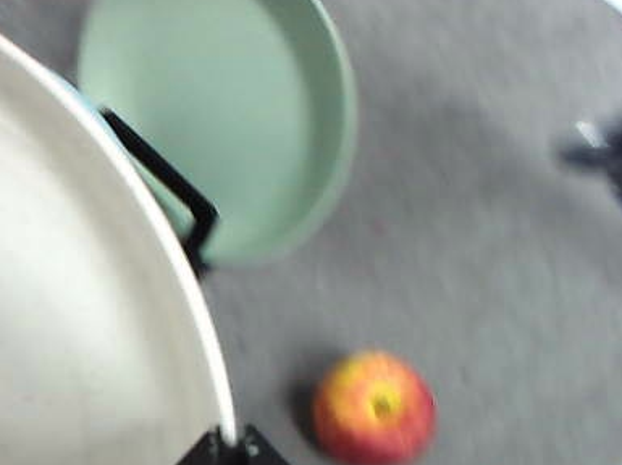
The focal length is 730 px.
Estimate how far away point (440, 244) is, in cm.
57.5
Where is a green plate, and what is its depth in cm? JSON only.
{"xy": [210, 47], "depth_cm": 44.6}
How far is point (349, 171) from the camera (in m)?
0.587
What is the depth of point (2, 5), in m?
0.578
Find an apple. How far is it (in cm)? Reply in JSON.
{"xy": [372, 402], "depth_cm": 42.9}
